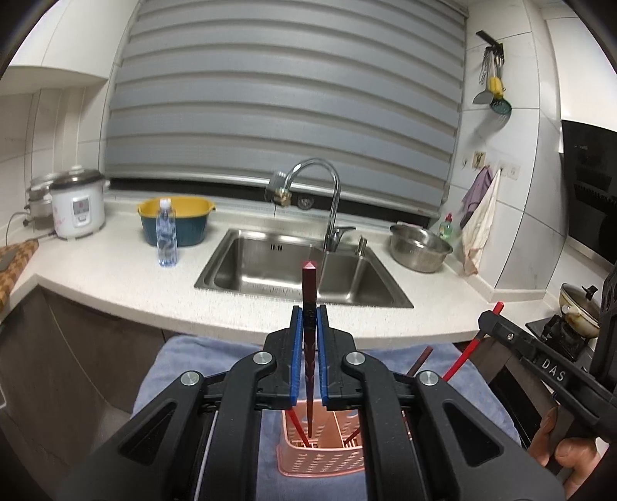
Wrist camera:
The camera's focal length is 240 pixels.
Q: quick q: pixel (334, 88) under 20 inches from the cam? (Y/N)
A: N
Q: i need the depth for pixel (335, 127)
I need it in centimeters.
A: Maybe 86.8 centimeters.
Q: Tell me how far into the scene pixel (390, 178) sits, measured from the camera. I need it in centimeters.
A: Depth: 97.3 centimeters.
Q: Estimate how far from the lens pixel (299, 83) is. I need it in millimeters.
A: Its depth is about 776 millimeters.
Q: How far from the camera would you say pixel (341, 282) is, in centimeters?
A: That's 93.4 centimeters.
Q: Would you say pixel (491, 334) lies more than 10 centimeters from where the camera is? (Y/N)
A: Y
